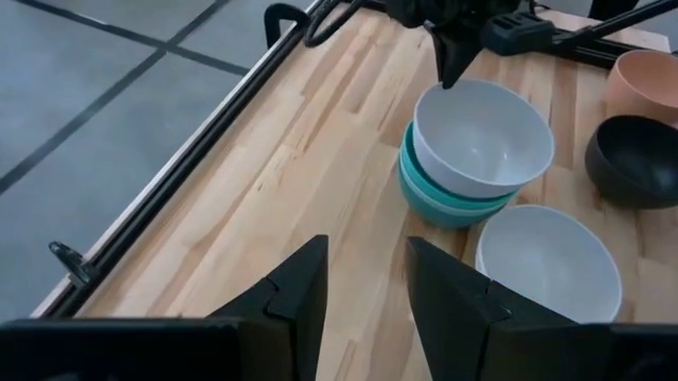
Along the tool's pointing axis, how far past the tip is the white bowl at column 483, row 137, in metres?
0.332 metres
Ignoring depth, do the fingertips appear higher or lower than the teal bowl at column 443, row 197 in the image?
lower
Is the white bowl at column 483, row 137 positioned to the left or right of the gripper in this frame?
right
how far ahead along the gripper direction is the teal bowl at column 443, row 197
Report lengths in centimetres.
26.6 centimetres
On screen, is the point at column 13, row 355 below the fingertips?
yes
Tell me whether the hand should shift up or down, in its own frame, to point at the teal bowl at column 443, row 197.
down
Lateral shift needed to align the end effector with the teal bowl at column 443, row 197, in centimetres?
right by 10.4 centimetres
